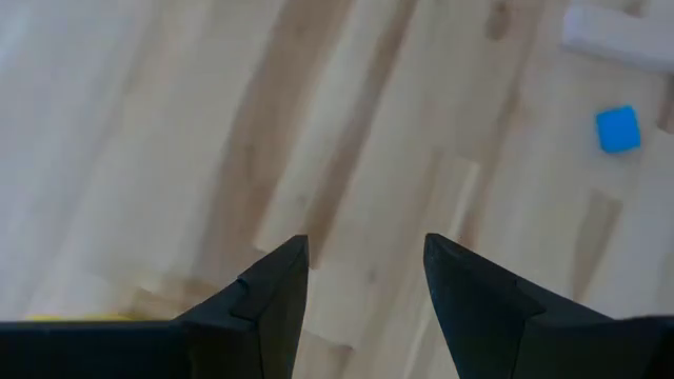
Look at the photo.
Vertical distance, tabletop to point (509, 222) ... 0.0 cm.
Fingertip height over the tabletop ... 12.4 cm.
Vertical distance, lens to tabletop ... 23.1 cm.
